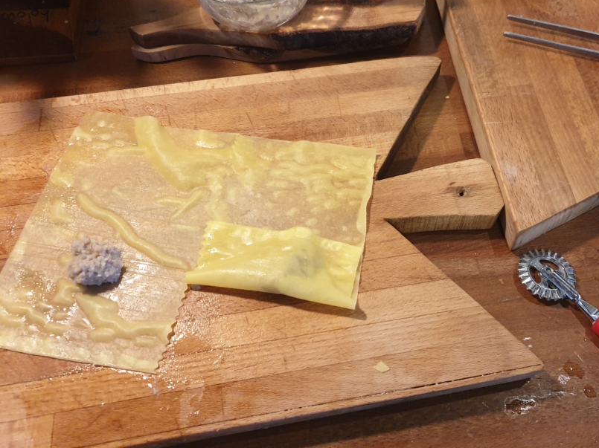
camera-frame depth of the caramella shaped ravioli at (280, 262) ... 42 cm
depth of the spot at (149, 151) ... 47 cm
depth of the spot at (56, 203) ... 45 cm
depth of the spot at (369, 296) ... 43 cm
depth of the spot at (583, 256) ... 46 cm
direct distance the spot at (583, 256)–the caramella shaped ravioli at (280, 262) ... 19 cm
